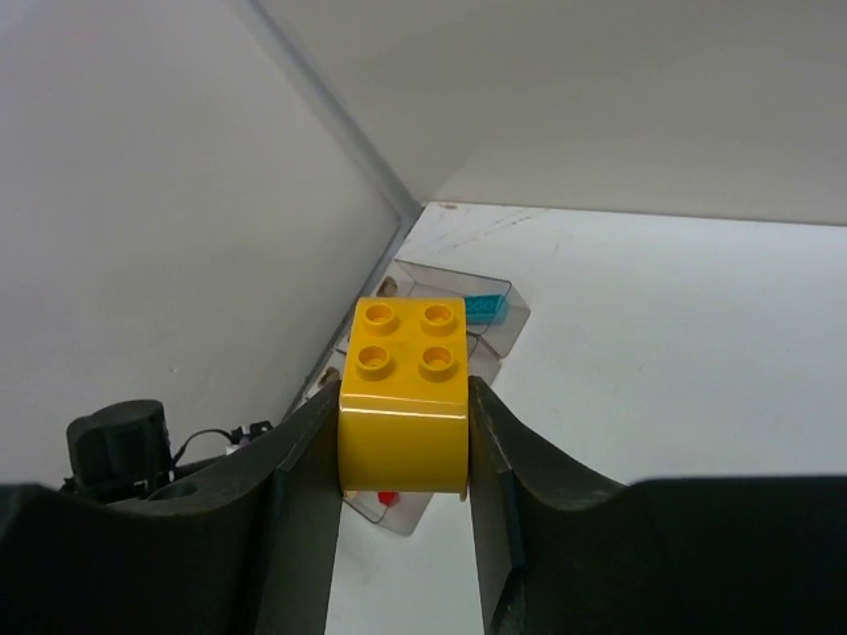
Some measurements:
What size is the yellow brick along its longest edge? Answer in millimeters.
53
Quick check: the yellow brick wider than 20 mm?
Yes.
